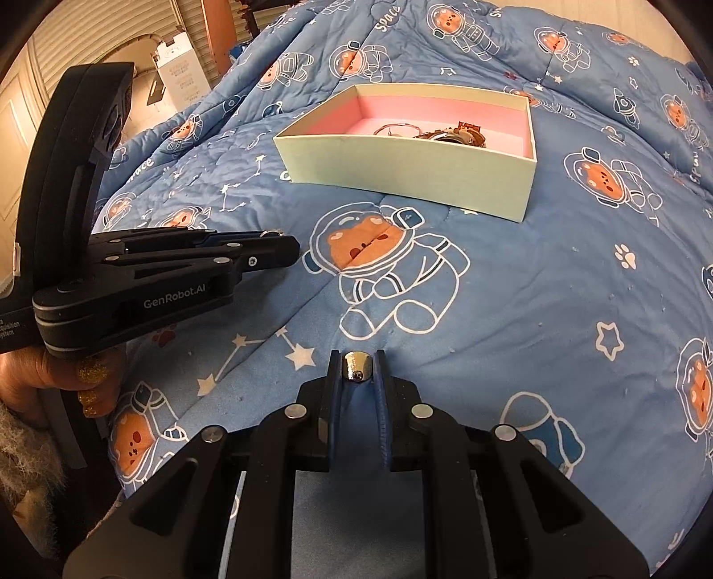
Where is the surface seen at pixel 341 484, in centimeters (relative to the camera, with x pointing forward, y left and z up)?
(8.5, 0.5, -7.5)

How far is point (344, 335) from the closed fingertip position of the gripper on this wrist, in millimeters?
15

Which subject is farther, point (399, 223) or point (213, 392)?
point (399, 223)

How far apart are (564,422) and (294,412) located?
106 millimetres

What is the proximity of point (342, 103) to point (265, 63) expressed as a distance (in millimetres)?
298

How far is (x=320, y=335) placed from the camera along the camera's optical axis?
132 millimetres

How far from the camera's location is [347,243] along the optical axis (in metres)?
0.169

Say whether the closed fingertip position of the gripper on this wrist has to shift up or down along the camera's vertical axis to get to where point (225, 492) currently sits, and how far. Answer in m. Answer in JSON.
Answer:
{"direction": "down", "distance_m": 0.019}

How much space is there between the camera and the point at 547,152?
18.7 cm

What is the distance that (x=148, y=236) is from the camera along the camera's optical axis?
0.123m

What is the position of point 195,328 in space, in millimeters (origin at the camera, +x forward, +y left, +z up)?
(142, 95, -24)

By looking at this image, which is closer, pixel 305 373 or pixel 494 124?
pixel 305 373

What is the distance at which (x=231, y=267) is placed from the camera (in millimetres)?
100

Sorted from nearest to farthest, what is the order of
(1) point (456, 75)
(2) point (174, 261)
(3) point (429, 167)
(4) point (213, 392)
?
(2) point (174, 261) → (4) point (213, 392) → (3) point (429, 167) → (1) point (456, 75)

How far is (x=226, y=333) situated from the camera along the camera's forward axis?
0.138 m

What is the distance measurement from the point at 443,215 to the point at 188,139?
49.0cm

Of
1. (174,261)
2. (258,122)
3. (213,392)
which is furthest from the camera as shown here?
(258,122)

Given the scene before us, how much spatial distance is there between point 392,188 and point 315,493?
0.190m

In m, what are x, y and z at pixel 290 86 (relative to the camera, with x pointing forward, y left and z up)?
(0.373, 0.113, 0.350)

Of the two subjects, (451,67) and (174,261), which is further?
(451,67)

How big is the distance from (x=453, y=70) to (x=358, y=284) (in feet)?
1.421

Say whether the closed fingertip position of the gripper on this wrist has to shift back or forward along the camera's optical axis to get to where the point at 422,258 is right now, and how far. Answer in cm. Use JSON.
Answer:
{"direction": "forward", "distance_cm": 2.0}

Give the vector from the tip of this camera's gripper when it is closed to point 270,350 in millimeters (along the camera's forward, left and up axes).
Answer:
(1, 44, 5)

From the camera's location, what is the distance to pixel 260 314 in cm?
14.5

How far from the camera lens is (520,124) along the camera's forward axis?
20.7cm

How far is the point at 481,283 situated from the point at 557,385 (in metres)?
0.065

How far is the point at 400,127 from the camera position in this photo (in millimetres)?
262
